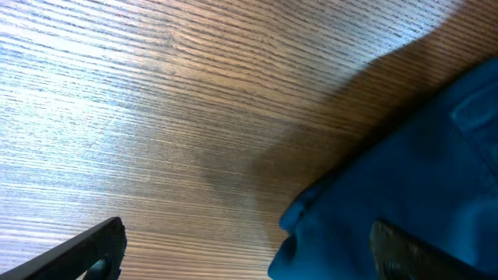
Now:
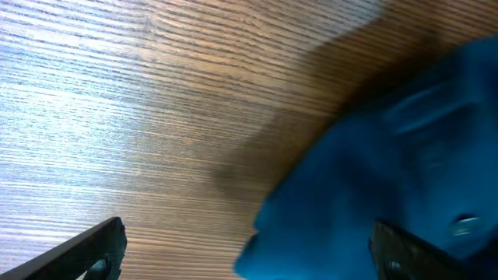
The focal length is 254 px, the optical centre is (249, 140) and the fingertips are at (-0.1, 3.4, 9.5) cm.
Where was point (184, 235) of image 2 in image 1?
[185, 240]
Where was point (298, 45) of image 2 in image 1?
[311, 64]
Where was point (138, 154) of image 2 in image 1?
[148, 161]
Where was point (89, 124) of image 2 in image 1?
[104, 131]
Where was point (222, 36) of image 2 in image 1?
[241, 53]
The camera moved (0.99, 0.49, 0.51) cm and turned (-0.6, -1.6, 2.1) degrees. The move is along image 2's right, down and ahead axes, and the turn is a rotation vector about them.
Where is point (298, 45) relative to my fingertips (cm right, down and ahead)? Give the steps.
Match in image 1: (311, 64)
Lens distortion: small
Without the rotation = (311, 64) rotated by (0.6, 1.6, -2.1) degrees = (316, 58)
Parallax in x = 316 − 298 = 18 px
Pixels from centre = 316 − 249 = 67 px
Depth = (focal length × move right − pixels from centre × move ahead) / parallax = (254 × 0.99 − 67 × 0.51) / 18 = (251.46 − 34.17) / 18 = 217.29 / 18 = 12.1 cm
Right of the camera = (x − centre x) × depth / focal length = (298 − 249) × 12.1 / 254 = 2.3 cm
Down from the camera = (y − centre y) × depth / focal length = (45 − 140) × 12.1 / 254 = -4.5 cm
Offset = (right, down, depth) − fingertips = (2.3, -4.5, 12.1) − (-0.1, 3.4, 9.5) = (2.4, -7.9, 2.6) cm
Between the fingers? no
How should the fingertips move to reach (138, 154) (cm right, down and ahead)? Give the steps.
Match in image 1: (148, 161)
Lens distortion: small
Without the rotation = (148, 161) rotated by (0.6, 1.6, -2.1) degrees = (157, 162)
Parallax in x = 157 − 138 = 19 px
Pixels from centre = 157 − 249 = -92 px
Depth = (focal length × move right − pixels from centre × move ahead) / parallax = (254 × 0.99 − (-92) × 0.51) / 19 = (251.46 − (-46.92)) / 19 = 298.38 / 19 = 15.7 cm
Right of the camera = (x − centre x) × depth / focal length = (138 − 249) × 15.7 / 254 = -6.9 cm
Down from the camera = (y − centre y) × depth / focal length = (154 − 140) × 15.7 / 254 = 0.9 cm
Offset = (right, down, depth) − fingertips = (-6.9, 0.9, 15.7) − (-0.1, 3.4, 9.5) = (-6.8, -2.5, 6.2) cm
Between the fingers? no
